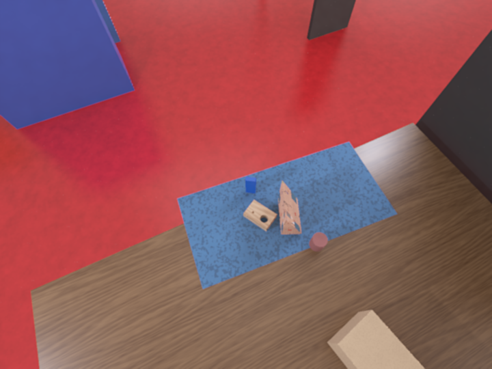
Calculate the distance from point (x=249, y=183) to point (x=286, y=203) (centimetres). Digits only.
11
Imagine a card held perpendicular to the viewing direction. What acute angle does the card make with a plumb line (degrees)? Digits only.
62
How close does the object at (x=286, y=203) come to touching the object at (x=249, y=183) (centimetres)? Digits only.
6
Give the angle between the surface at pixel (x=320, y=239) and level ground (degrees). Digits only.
0
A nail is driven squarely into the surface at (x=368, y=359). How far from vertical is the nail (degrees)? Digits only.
0
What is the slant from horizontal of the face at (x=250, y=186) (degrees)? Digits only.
90
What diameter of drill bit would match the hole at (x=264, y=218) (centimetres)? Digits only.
2
